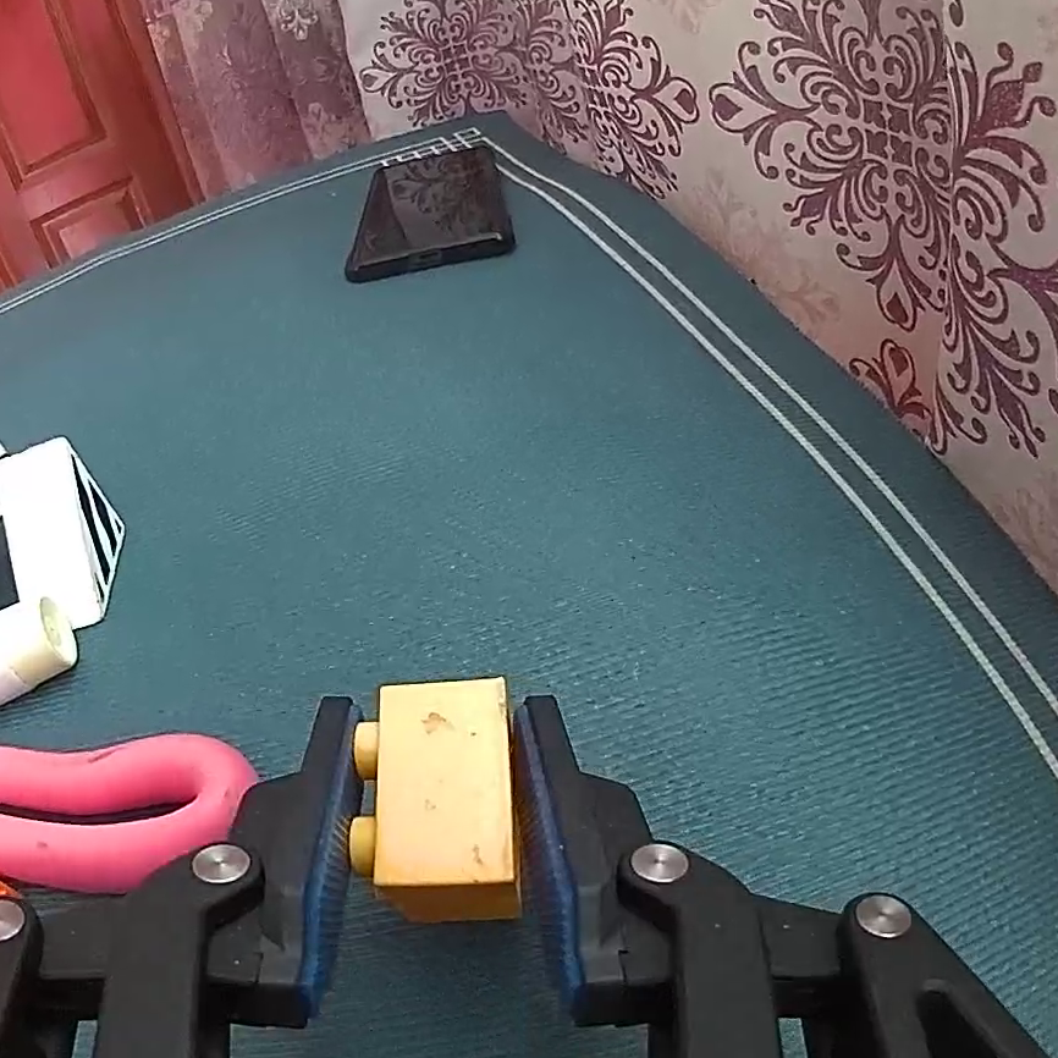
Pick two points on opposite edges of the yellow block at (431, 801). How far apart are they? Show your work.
True size ~ 1.9 cm
Edges: (375, 804), (512, 797)
Size in the image = sqrt((512 - 375)**2 + (804 - 797)**2) = 137 px
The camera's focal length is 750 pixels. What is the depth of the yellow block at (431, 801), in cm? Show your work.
Depth = focal length * true size / size in the image = 750 * 1.9 / 137 = 10.4 cm
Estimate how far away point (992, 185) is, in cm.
10.7
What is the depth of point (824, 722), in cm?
13.8
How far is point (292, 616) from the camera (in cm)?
19.4
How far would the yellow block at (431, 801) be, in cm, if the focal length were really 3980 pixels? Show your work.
Depth = focal length * true size / size in the image = 3980 * 1.9 / 137 = 55.2 cm
